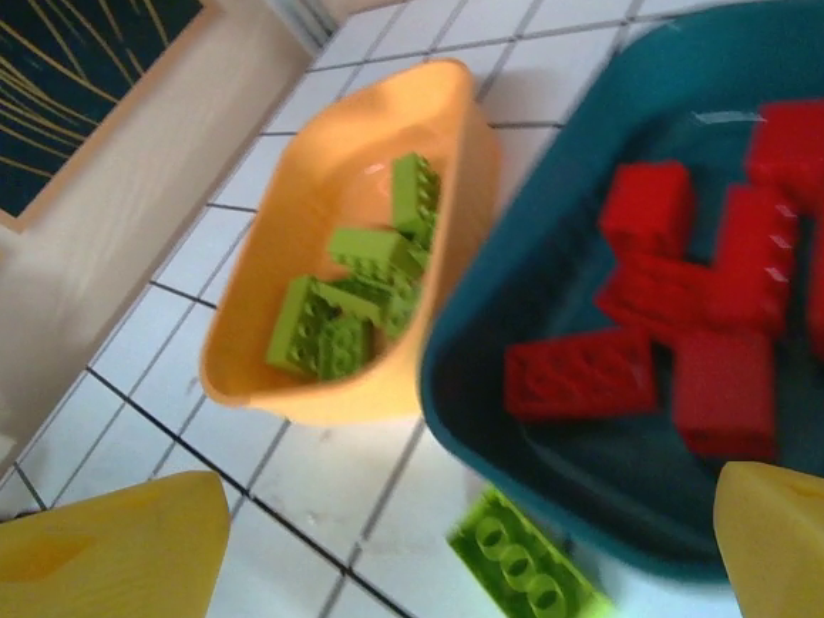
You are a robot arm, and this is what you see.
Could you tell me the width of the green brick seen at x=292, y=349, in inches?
1.1 inches
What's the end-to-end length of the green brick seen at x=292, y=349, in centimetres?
6.3 centimetres
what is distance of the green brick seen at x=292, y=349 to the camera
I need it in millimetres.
343 millimetres
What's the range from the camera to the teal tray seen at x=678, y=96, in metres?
0.301 metres
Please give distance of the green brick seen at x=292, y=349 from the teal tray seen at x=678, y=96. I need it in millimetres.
264 millimetres
